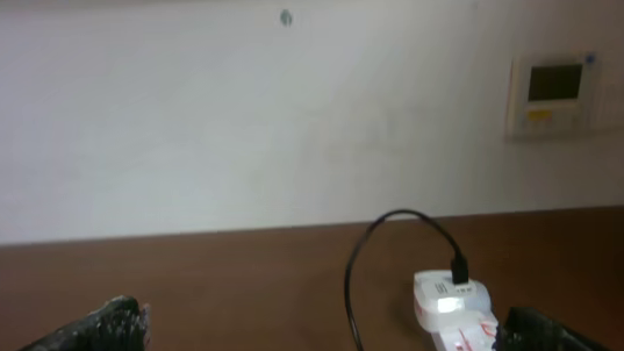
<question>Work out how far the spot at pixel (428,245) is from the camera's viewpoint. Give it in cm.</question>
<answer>Approximately 56.0 centimetres.</answer>
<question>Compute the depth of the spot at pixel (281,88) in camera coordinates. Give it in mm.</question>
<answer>Maybe 584 millimetres.</answer>
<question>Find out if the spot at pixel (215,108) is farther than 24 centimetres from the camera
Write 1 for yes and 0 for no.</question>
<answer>1</answer>
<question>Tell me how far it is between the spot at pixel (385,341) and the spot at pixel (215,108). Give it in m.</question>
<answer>Looks like 0.412 metres.</answer>
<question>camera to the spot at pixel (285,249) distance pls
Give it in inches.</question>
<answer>The spot at pixel (285,249) sits about 22.9 inches away.</answer>
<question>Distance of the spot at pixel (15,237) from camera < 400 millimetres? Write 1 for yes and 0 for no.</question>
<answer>0</answer>
